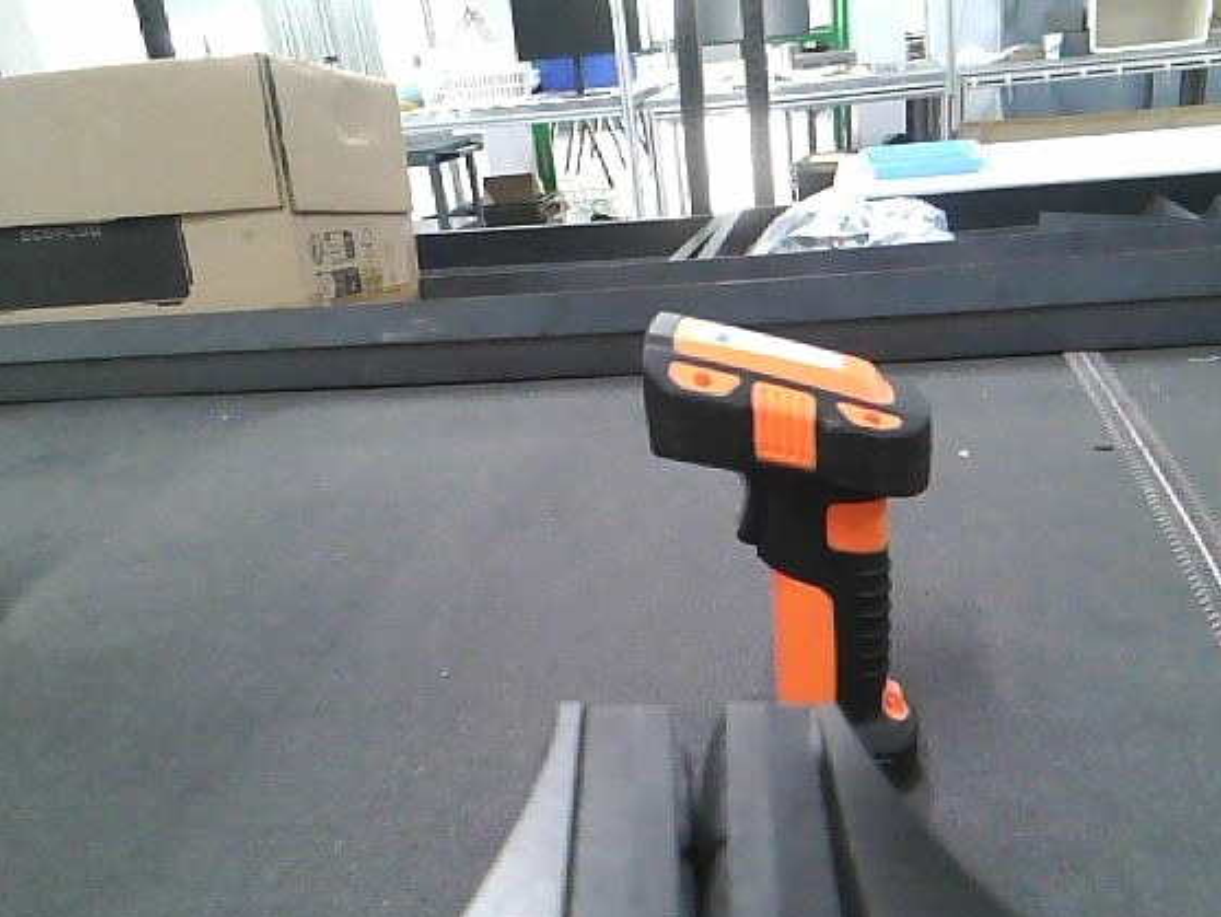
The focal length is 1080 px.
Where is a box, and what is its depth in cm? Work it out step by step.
Pixel: (204, 184)
Edge pixels: (193, 60), (208, 310)
Size in the image = sqrt((208 - 193)**2 + (310 - 60)**2) = 250 px
Real size ~ 22.3 cm
Distance from the camera = focal length * real size / size in the image = 1080 * 22.3 / 250 = 96.3 cm
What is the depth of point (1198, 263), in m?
0.864
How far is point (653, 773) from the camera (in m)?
0.100
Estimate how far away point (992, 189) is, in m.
1.918
